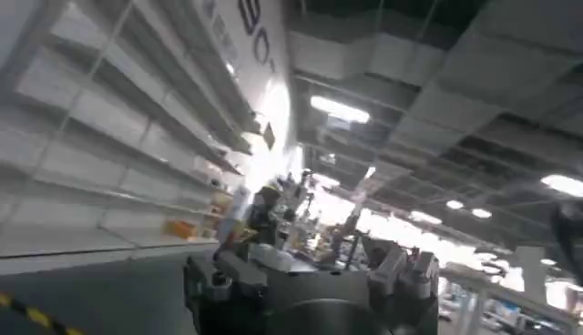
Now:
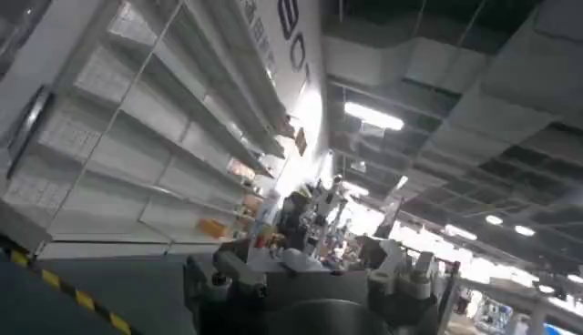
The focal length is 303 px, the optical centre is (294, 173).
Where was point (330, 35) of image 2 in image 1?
[294, 29]
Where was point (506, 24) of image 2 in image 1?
[458, 21]
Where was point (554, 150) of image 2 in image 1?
[504, 139]
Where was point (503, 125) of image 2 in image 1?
[459, 116]
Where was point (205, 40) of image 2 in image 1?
[160, 41]
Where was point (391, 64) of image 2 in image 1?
[354, 58]
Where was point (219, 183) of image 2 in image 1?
[184, 183]
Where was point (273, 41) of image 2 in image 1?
[235, 37]
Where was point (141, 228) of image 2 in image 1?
[102, 236]
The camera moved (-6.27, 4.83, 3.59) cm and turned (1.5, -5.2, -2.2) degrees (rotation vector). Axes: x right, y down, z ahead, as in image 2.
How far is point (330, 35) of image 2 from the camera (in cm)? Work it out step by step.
In image 1: (294, 29)
Lens distortion: small
Corrected for the turn = (294, 29) rotated by (-1.5, 5.2, 2.2) degrees = (327, 39)
Shift in y = 39 - 35 = 4 px, too small to triangulate
Depth ≈ 507.7 cm
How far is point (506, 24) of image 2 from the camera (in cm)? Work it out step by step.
In image 1: (458, 21)
Lens distortion: small
Corrected for the turn = (458, 21) rotated by (-1.5, 5.2, 2.2) degrees = (499, 30)
Shift in x = 499 - 506 = -7 px, too small to triangulate
Depth ≈ 370.4 cm
